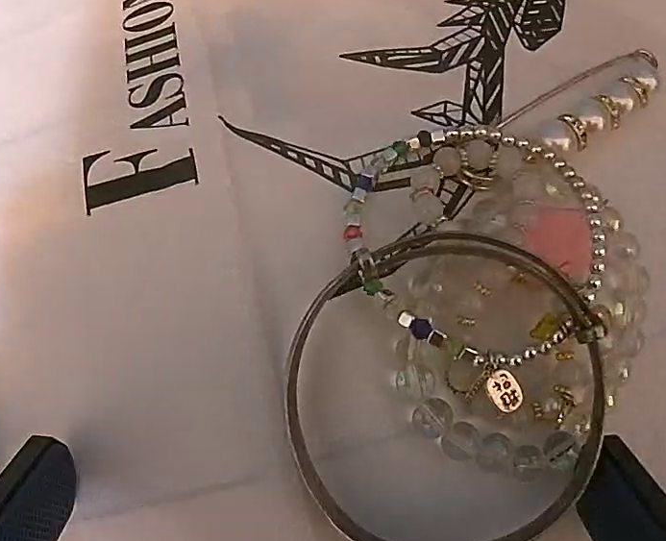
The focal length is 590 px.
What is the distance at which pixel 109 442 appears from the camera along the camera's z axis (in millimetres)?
112

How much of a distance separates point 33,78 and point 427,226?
11.3 centimetres

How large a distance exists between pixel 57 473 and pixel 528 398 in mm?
94

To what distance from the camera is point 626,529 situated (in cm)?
8.4

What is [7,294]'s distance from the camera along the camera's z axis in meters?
0.12

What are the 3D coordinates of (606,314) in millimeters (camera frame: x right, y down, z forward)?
(60, 10, 121)

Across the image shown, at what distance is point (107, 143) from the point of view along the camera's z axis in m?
0.14

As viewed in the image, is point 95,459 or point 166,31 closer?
point 95,459

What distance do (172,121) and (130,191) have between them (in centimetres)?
2.1

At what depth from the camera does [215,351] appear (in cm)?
11.9

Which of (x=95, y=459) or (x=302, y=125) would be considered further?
(x=302, y=125)

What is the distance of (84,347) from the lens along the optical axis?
0.12 m

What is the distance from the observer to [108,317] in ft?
0.40

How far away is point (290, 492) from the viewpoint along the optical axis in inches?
4.31

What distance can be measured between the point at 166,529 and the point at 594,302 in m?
0.10

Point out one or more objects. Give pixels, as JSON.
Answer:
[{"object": "bangle", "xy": [439, 399]}]

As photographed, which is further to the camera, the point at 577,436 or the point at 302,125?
the point at 302,125

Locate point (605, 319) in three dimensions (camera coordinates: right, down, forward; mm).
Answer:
(60, 11, 120)
